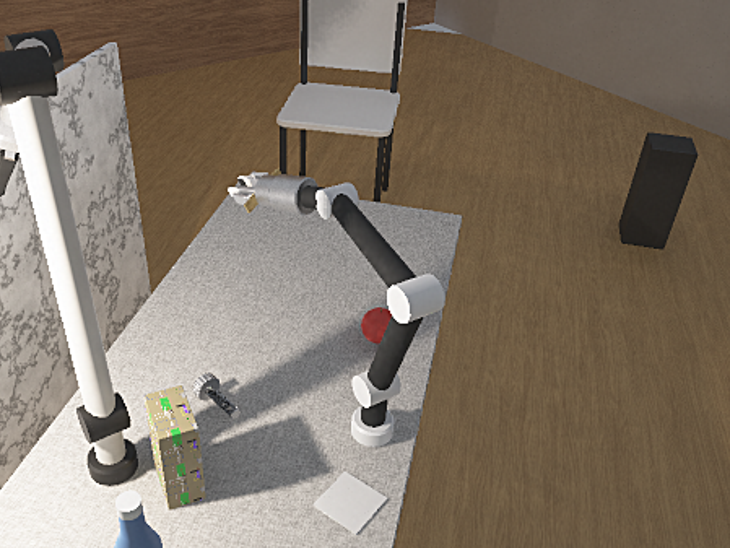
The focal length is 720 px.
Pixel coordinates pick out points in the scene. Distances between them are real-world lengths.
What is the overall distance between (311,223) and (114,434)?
854 mm

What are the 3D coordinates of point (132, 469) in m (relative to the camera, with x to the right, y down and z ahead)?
(-0.372, 0.312, 1.135)

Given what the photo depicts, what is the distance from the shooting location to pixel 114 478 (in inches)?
43.92

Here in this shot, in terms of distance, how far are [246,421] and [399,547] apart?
72.7 centimetres

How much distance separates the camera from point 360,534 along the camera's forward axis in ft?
3.576

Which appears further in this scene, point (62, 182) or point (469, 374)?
point (469, 374)

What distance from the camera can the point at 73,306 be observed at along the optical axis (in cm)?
95.9

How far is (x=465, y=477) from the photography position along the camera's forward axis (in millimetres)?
1972

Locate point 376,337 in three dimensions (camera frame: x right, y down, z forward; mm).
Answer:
(22, 125, 1418)

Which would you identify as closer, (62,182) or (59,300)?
(62,182)

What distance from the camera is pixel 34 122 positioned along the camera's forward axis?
83.2 centimetres

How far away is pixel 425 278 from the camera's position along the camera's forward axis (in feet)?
3.323

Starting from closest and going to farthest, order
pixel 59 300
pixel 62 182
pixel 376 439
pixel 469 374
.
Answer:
1. pixel 62 182
2. pixel 59 300
3. pixel 376 439
4. pixel 469 374

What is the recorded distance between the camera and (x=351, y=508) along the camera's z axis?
3.683 feet

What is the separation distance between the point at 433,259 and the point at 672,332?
125.3cm

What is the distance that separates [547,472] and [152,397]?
1295 millimetres

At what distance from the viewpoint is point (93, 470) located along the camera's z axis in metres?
1.110
